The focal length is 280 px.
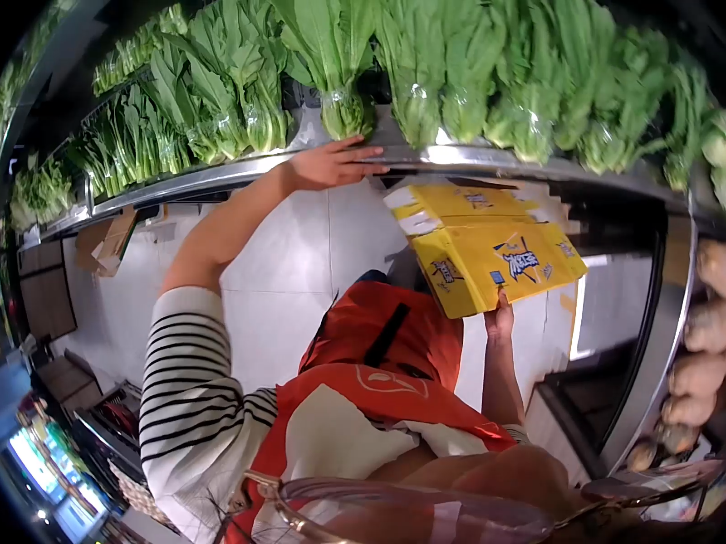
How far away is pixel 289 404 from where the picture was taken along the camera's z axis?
22.2 cm

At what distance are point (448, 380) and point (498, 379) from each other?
15.8cm

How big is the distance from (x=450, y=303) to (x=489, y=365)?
0.513 ft

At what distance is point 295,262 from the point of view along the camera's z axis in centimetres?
133.3

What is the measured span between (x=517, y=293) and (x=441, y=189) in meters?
0.407

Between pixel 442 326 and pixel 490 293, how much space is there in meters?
0.171

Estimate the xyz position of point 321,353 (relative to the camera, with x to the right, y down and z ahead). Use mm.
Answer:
(-92, 177, 583)

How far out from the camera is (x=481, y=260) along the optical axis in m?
0.636

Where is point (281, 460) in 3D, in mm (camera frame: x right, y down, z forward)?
(-67, 148, 176)

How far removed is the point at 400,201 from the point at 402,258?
51.6 cm

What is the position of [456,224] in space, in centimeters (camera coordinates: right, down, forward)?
(24.4, -12.4, 69.3)

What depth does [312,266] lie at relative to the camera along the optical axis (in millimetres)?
1327

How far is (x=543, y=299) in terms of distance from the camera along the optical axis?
121.3 centimetres

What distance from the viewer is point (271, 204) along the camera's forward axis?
380mm

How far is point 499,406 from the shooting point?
41.6cm

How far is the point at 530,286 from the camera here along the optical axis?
2.043 ft

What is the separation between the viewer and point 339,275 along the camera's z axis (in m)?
1.335
